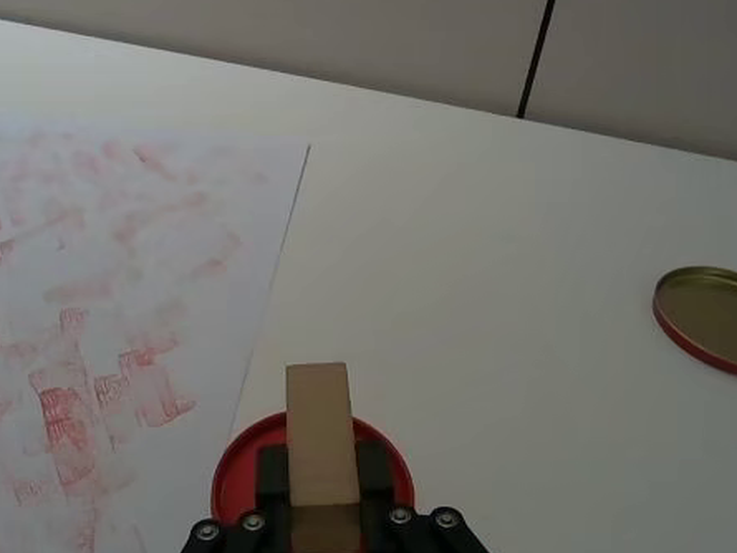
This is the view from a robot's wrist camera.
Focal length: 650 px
[request] Locate the paper with one point.
[reply] (27, 346)
[request] The point at (252, 115) or the point at (668, 479): which one is nearer the camera? Answer in a sentence.
[reply] I'd say the point at (668, 479).
[request] Point to the stamp.
[reply] (322, 452)
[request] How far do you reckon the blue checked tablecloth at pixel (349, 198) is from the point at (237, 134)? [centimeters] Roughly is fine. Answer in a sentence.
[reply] I don't see the blue checked tablecloth anywhere in the frame.
